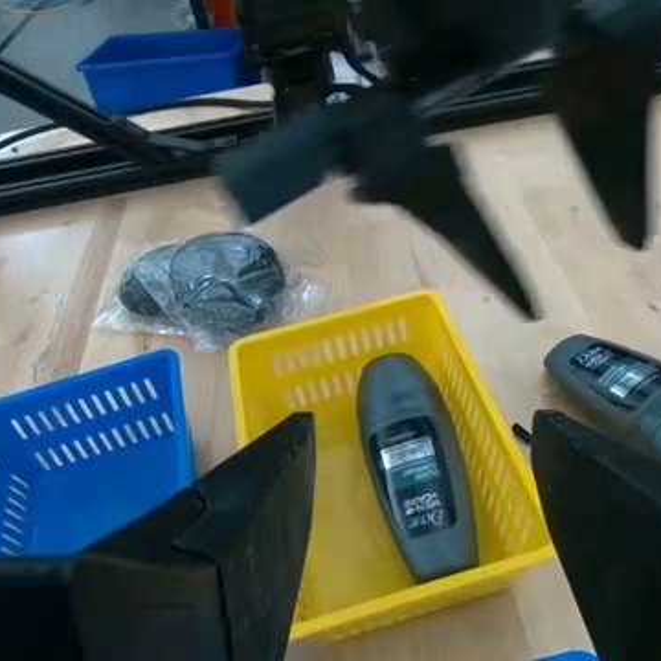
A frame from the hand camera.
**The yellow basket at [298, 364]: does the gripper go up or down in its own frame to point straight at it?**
down

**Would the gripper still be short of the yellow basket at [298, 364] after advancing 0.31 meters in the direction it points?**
No

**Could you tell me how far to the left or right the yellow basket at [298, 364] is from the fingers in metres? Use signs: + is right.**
-0.047

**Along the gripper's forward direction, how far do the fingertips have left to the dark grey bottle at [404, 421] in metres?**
0.153

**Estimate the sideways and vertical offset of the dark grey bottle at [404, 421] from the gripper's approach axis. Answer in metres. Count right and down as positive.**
(0.007, 0.081)

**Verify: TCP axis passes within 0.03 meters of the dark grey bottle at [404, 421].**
No

